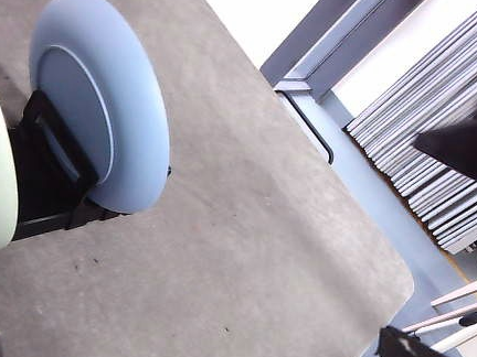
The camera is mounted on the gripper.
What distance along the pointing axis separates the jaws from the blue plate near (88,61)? approx. 11.5 in
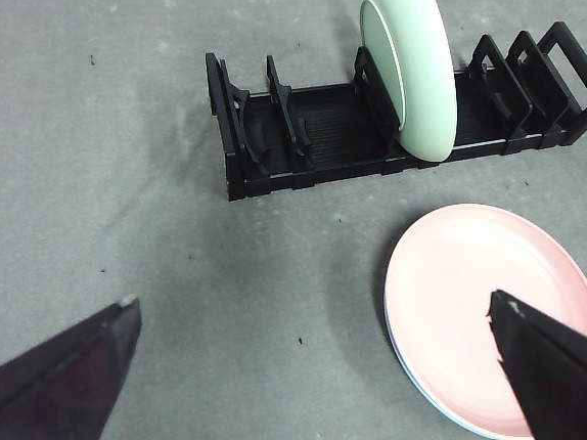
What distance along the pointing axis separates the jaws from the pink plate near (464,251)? approx. 11.6 in
